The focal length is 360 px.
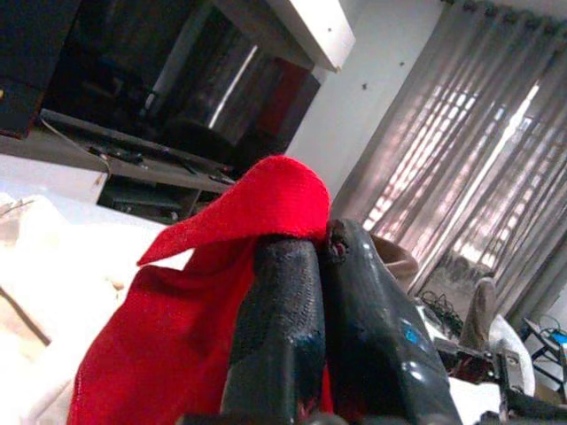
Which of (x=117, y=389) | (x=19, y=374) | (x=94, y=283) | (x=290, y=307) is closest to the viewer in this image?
(x=290, y=307)

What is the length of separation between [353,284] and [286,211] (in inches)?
0.88

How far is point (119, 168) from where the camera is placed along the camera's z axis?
53.80 inches

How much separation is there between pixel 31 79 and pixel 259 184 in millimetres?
1192

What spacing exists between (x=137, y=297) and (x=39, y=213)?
31.5cm

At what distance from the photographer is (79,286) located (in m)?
0.316

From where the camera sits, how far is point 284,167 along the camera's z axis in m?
0.085

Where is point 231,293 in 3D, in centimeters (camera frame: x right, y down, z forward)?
(-1.7, 2.4, 10.9)

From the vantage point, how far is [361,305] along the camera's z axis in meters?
0.064

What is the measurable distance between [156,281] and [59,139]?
1380 millimetres

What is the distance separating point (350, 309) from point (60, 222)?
0.391m

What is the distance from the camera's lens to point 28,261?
12.03 inches

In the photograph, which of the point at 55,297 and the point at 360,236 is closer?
the point at 360,236

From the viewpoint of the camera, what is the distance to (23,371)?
22.6 centimetres

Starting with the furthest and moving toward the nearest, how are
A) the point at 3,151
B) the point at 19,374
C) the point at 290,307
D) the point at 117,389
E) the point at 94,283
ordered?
the point at 3,151
the point at 94,283
the point at 19,374
the point at 117,389
the point at 290,307

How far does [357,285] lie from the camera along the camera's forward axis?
6.7cm

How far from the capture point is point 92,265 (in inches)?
14.04

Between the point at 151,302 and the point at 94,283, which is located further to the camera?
the point at 94,283

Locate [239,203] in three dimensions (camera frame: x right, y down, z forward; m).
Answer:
(-0.011, -0.002, 0.086)

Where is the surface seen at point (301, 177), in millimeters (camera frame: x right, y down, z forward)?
(3, -8, 86)

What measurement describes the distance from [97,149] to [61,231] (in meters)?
1.149

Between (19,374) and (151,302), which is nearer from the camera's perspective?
(151,302)

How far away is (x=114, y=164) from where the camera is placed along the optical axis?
1.348m
